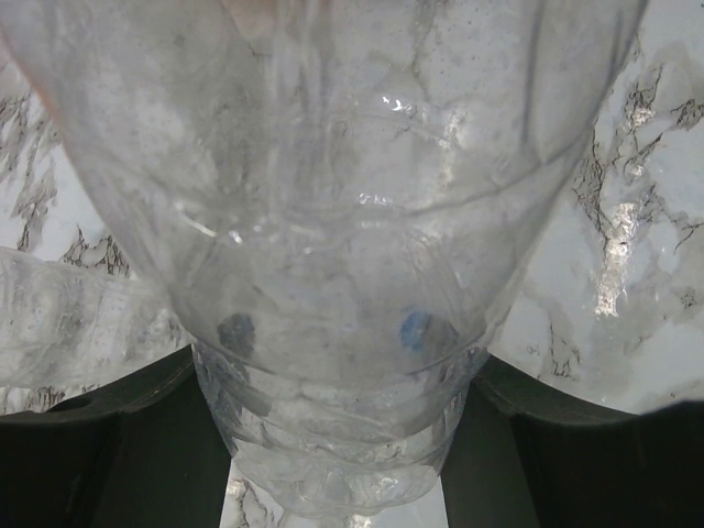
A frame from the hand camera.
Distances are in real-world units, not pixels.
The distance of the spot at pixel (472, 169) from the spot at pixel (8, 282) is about 25.3 cm.
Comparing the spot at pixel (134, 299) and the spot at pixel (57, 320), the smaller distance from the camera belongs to the spot at pixel (57, 320).
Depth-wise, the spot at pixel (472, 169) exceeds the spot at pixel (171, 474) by 19.5 cm.
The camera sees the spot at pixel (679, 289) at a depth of 22.2 cm.
